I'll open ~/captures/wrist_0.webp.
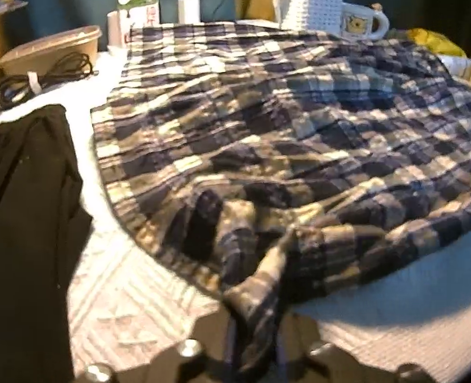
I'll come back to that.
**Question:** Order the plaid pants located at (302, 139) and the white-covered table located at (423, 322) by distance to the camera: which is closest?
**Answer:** The white-covered table.

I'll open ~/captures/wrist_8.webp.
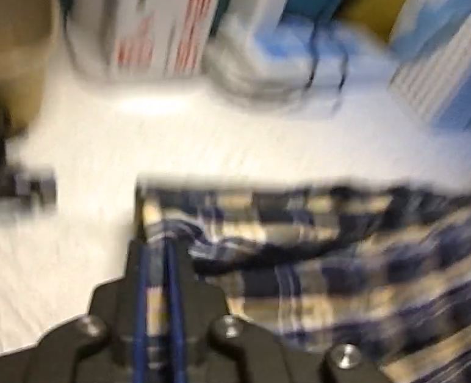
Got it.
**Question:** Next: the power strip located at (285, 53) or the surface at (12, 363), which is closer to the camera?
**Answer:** The surface at (12, 363).

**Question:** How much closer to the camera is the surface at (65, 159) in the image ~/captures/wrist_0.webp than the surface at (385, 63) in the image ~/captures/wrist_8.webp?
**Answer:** 163 millimeters.

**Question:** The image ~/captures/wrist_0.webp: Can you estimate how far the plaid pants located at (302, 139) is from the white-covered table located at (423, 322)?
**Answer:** 151 millimeters.

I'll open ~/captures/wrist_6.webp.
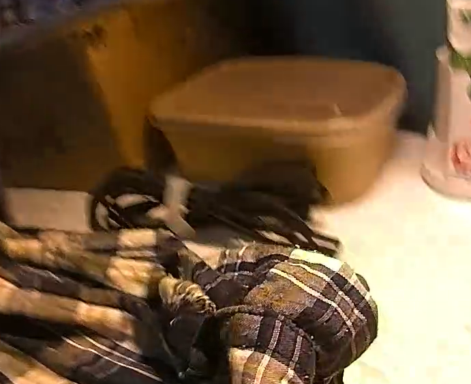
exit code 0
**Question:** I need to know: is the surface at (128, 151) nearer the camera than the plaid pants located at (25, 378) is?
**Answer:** No.

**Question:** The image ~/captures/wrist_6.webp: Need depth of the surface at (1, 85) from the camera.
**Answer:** 298 millimeters.

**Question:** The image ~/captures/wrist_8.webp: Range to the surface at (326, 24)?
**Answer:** 335 millimeters.

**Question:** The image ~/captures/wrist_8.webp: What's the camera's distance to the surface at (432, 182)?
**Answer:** 296 millimeters.

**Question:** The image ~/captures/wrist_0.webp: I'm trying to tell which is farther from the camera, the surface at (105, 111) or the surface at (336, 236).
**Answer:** The surface at (105, 111).

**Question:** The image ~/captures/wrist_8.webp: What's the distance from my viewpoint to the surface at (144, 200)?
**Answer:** 163 millimeters.

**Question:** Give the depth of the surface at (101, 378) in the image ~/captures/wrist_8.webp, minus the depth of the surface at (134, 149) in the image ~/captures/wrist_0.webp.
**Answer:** -137 millimeters.

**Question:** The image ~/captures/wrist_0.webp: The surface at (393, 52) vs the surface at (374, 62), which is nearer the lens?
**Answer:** The surface at (374, 62).

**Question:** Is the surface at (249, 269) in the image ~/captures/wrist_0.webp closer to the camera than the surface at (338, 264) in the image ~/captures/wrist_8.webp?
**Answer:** Yes.

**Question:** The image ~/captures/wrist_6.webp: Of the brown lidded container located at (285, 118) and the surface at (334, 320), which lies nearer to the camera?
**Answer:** The surface at (334, 320).

